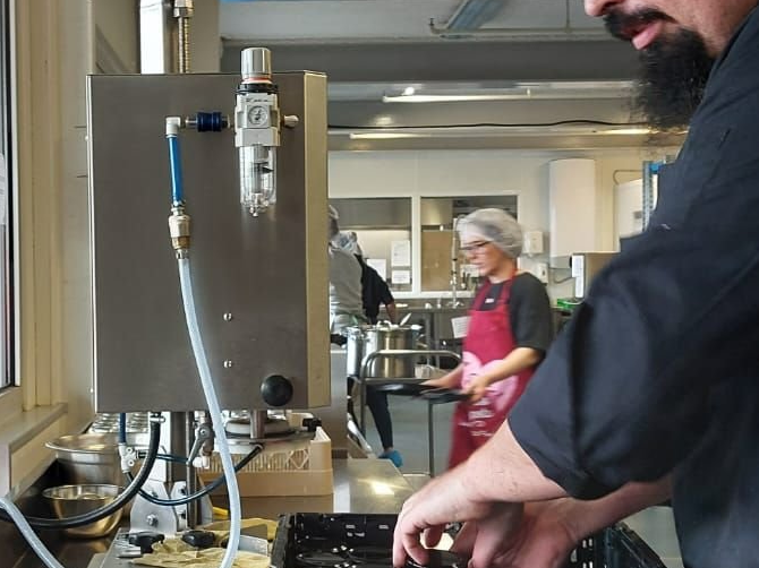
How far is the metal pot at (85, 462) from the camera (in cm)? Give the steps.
Edge pixels: (48, 445), (119, 445)
Physical span ≈ 14.7 cm
Span in the image = 119 − 48 = 71 px
Focal length ≈ 1150 px
Distance = focal length × physical span ÷ span in the image = 1150 × 14.7 ÷ 71 = 238.1 cm
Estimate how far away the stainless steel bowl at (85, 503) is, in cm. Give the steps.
Edge pixels: (43, 491), (122, 491)
Physical span ≈ 14.7 cm
Span in the image = 122 − 43 = 79 px
Distance = focal length × physical span ÷ span in the image = 1150 × 14.7 ÷ 79 = 214.0 cm
